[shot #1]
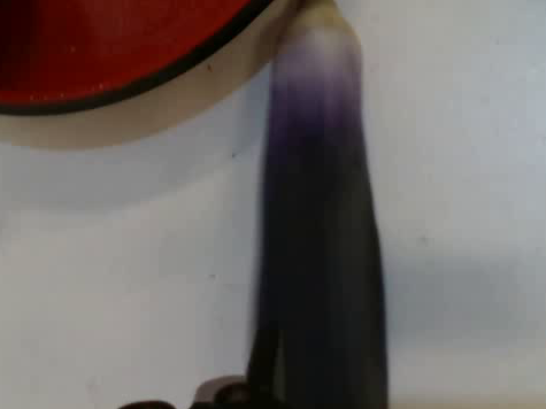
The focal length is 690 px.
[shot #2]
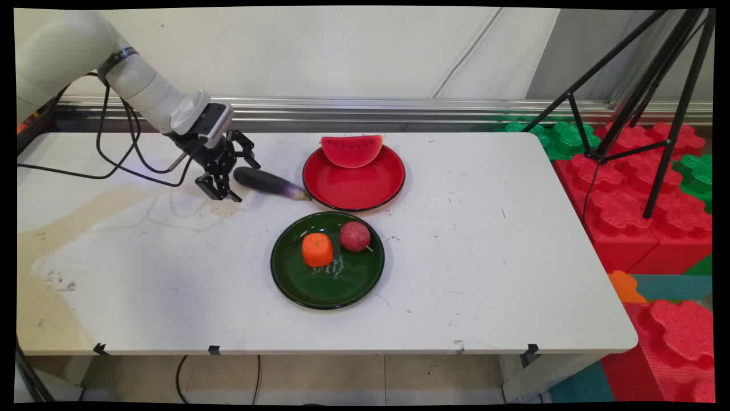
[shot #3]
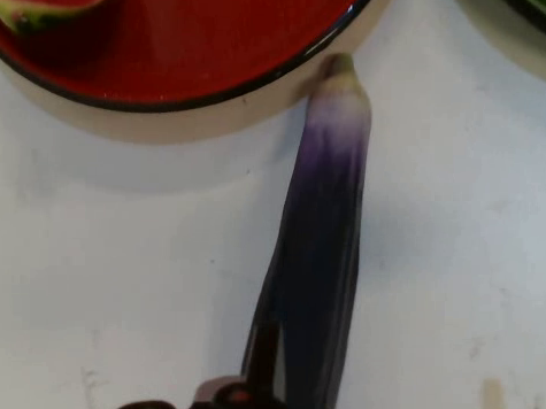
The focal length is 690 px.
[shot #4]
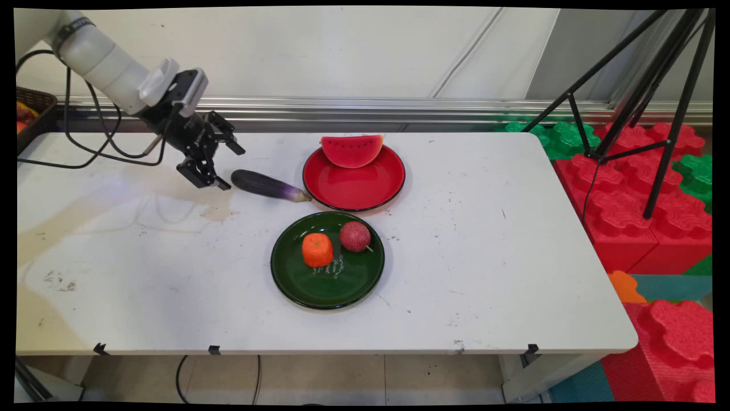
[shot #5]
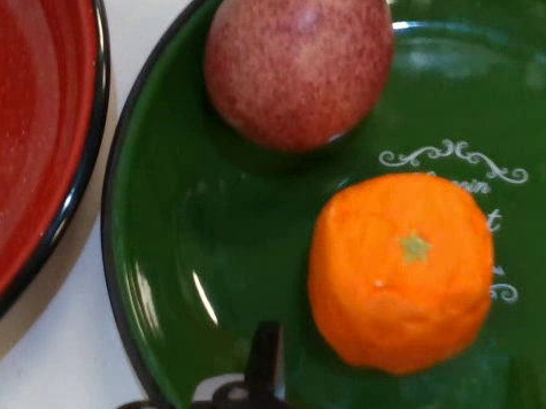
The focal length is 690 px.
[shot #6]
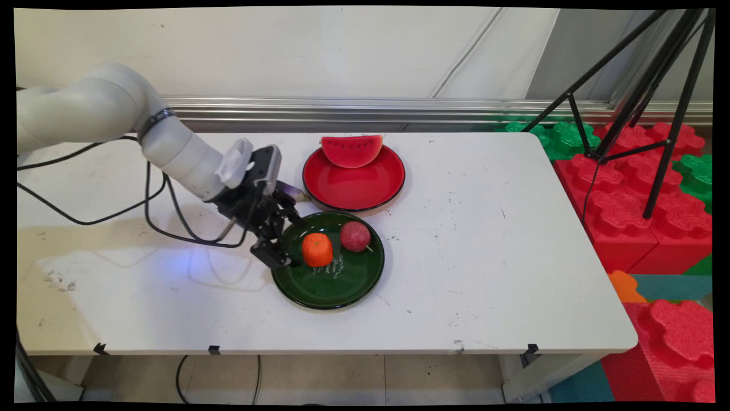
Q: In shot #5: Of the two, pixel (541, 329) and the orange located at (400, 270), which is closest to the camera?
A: The orange located at (400, 270), by the look of it.
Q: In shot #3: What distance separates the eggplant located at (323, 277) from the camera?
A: Close to 28.6 cm.
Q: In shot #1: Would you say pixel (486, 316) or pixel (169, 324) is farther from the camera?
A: Probably pixel (169, 324).
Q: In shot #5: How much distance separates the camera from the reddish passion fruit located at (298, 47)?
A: Around 21.3 cm.
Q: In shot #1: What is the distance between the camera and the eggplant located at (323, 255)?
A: Approximately 24.6 cm.
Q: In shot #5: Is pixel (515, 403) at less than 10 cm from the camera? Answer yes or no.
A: no
